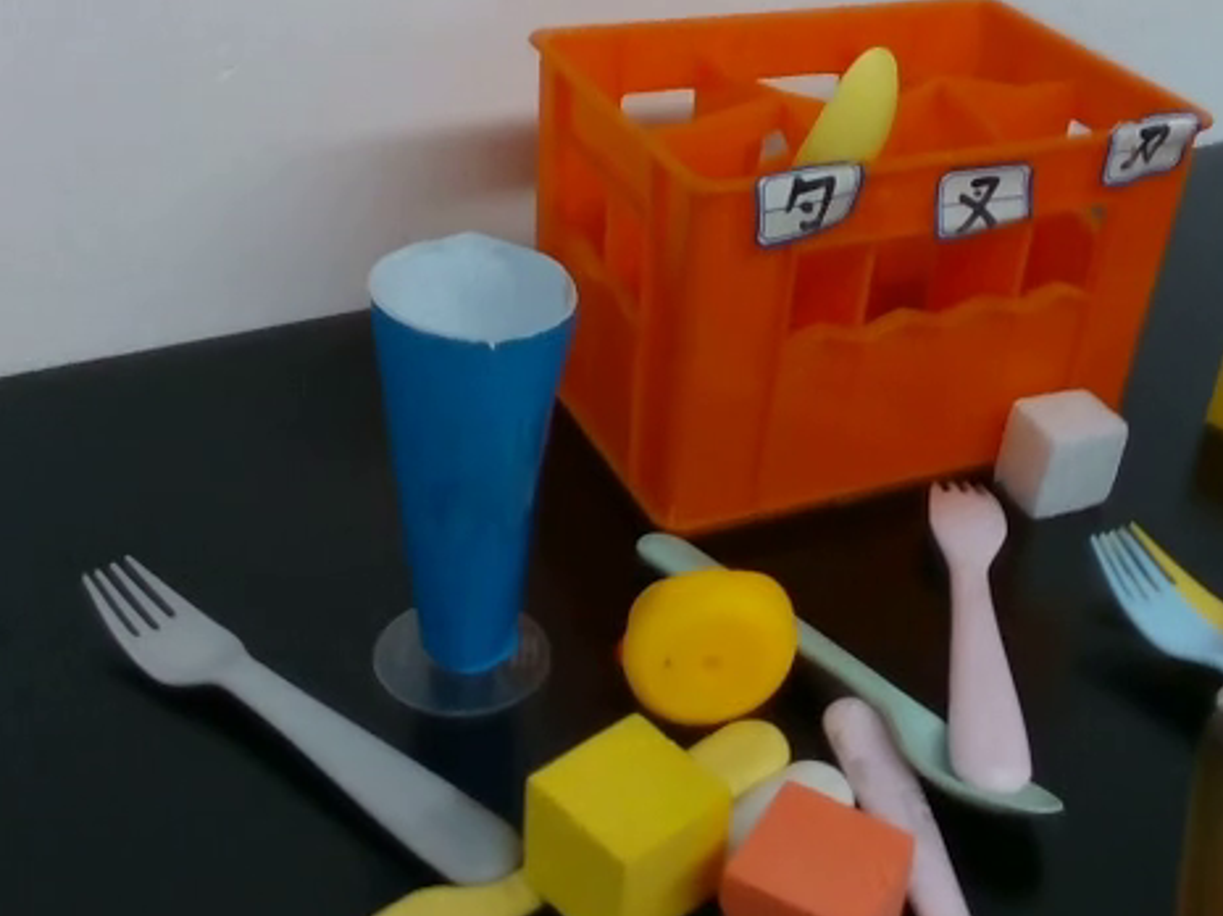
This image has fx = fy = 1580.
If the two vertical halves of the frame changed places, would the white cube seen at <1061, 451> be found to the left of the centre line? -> yes
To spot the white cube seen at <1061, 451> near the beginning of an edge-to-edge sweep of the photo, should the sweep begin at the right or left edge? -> right
